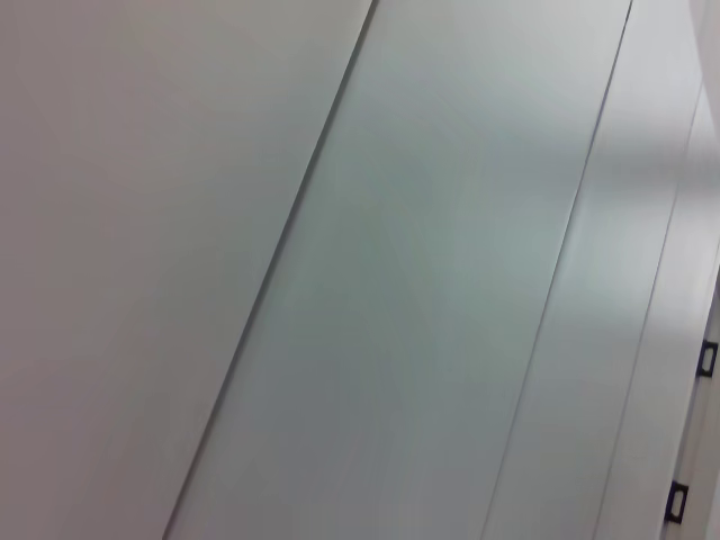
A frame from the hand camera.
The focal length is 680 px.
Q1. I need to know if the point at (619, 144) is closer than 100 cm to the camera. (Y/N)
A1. Y

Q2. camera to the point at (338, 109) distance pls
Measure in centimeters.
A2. 43 cm

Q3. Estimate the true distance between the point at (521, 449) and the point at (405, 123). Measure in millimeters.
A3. 402 mm

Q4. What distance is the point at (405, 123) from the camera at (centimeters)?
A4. 49 cm

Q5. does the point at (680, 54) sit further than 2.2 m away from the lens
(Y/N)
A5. N

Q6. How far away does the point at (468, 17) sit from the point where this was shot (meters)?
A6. 0.54 m

